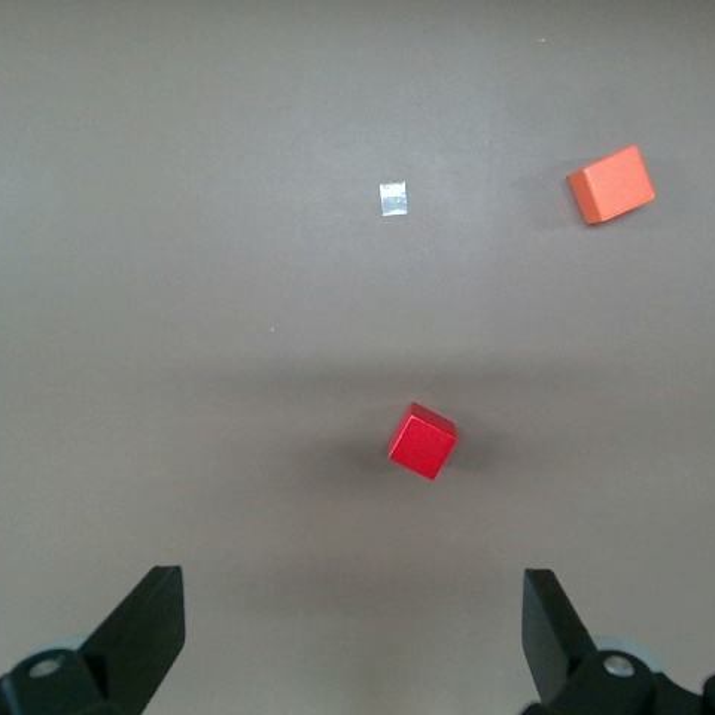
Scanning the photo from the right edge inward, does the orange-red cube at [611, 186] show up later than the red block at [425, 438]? no
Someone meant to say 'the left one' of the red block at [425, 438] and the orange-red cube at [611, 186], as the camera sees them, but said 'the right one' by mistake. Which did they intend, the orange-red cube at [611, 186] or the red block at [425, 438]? the red block
